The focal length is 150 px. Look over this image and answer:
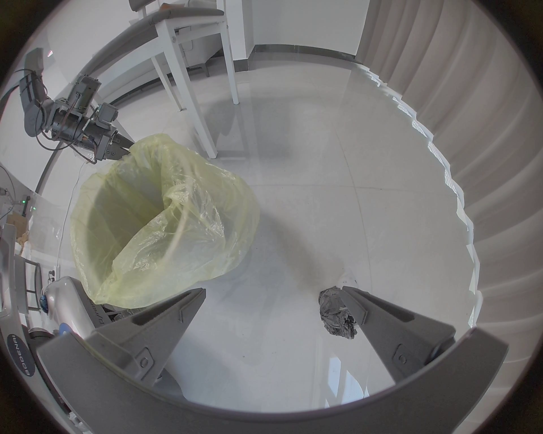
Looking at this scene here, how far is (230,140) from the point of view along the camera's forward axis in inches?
19.78

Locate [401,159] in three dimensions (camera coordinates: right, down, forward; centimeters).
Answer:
(56.4, -25.4, 47.8)

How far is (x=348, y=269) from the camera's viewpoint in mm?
341

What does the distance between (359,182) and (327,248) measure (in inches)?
9.93

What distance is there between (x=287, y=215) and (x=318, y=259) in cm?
14.3

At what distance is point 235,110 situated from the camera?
0.582m

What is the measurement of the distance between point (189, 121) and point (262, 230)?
0.654 m

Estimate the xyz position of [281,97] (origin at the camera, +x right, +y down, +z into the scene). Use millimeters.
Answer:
(51, -610, 617)

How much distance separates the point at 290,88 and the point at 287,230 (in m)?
0.824

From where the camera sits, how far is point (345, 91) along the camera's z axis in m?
0.678

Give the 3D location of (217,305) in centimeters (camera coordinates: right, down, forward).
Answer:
(-13.4, 21.6, 31.6)

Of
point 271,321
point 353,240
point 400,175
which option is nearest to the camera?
point 271,321

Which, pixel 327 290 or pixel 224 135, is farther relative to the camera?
pixel 224 135

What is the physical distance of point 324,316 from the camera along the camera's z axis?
0.235 m

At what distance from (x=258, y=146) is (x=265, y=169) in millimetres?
109

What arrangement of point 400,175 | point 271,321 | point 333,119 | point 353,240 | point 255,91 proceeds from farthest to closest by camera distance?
point 255,91 → point 333,119 → point 400,175 → point 353,240 → point 271,321

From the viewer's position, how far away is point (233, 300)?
32.1 centimetres

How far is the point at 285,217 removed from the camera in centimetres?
39.3

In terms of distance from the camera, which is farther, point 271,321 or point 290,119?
point 290,119

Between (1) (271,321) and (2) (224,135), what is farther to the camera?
(2) (224,135)

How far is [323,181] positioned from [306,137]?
0.662 feet

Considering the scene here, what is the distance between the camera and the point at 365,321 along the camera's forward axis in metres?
0.062

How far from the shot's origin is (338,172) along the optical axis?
0.444 meters
